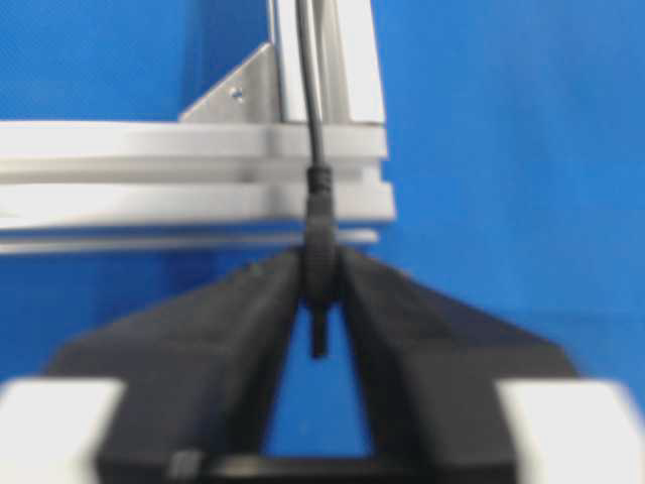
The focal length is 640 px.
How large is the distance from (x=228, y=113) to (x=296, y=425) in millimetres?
91

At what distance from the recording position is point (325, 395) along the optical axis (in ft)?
0.610

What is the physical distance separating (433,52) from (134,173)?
12.3cm

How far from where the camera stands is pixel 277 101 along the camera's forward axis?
0.621 ft

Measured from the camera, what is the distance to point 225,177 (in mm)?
180

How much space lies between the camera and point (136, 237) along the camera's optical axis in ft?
0.579

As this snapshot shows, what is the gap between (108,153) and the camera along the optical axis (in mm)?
169

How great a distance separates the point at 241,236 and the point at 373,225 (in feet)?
0.124

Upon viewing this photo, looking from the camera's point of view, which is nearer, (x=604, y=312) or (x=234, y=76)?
(x=234, y=76)

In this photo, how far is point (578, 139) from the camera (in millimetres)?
236

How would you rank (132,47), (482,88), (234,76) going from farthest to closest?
(482,88)
(132,47)
(234,76)

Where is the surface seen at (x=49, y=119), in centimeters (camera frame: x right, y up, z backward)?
(-8.1, 3.7, -19.8)

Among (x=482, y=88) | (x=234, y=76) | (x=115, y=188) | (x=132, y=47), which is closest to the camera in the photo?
(x=115, y=188)

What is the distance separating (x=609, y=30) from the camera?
0.258 m

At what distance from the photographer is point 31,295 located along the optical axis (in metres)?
0.178

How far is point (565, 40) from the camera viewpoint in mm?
251

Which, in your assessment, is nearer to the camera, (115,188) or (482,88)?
(115,188)

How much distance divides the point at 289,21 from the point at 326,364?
104 millimetres

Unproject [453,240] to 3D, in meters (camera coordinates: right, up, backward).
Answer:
(0.047, -0.001, -0.211)

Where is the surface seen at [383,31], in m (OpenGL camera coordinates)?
(0.027, 0.076, -0.236)

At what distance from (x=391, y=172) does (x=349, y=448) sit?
0.090 m

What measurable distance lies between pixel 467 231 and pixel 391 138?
0.041 meters
